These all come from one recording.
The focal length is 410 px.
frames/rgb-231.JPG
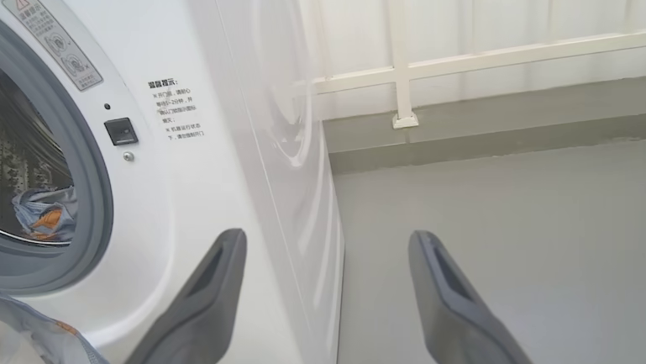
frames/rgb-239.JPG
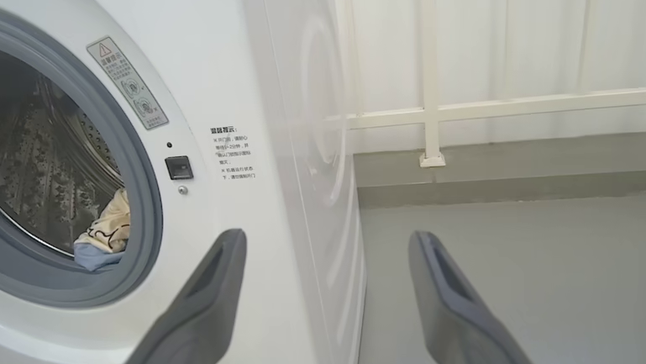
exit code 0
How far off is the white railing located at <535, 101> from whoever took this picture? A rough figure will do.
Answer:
118 cm from the camera.
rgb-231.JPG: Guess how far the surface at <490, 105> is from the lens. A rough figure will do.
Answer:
Depth: 128 cm.
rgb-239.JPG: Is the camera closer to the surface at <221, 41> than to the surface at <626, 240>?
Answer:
Yep.
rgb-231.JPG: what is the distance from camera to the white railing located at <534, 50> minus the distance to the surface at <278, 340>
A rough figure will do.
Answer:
Roughly 74 cm farther from the camera.
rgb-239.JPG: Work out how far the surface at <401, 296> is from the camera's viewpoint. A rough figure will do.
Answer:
Estimated at 85 cm.
